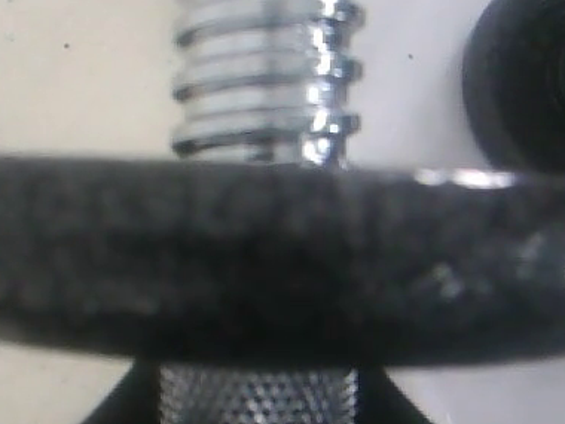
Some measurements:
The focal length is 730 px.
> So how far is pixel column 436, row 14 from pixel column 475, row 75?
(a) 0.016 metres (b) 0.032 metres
b
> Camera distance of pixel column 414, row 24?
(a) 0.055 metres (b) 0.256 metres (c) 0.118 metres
b
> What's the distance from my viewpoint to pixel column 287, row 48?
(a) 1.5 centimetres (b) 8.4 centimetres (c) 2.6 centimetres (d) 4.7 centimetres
b
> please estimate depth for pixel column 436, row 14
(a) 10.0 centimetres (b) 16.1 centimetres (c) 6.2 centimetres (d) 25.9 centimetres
d
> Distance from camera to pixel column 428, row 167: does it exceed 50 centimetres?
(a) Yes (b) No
b
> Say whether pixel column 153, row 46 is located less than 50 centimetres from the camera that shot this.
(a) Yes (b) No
a
